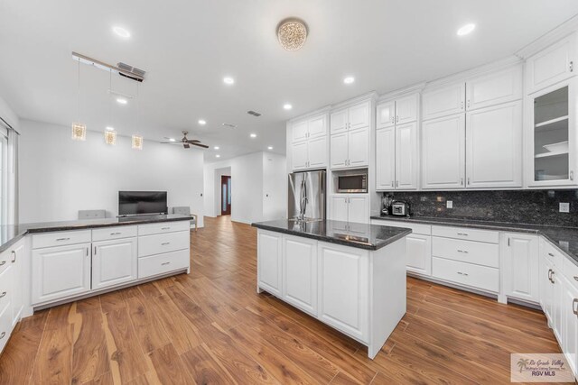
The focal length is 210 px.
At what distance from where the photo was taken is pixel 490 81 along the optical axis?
2662mm

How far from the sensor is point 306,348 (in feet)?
5.73

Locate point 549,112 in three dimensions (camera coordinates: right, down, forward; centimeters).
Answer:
(276, -85, 227)

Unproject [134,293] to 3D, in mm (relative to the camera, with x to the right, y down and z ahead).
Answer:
(-1969, 1286, 2730)

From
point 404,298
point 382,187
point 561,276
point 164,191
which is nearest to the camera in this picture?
point 561,276

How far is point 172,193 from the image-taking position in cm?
681

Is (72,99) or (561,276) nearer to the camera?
(561,276)

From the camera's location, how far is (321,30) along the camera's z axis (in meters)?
2.03

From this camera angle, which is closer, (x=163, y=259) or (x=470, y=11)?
(x=470, y=11)

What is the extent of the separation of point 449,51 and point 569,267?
2.26m

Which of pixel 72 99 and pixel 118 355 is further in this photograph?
pixel 72 99

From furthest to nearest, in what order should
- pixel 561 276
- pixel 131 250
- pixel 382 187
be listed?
pixel 382 187 > pixel 131 250 > pixel 561 276

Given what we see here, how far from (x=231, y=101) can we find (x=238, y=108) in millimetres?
335

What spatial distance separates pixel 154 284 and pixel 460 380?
339 centimetres

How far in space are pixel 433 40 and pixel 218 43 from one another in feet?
7.21

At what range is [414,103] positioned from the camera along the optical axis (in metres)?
3.18

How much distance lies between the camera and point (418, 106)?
3.15 meters

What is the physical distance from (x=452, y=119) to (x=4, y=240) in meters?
4.85

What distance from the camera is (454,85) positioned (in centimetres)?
290

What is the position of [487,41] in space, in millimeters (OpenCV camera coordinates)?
(2041, -1562, 2211)

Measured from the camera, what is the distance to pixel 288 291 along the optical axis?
88.7 inches

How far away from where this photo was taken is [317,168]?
13.3 feet

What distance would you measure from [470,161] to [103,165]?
7.78 m
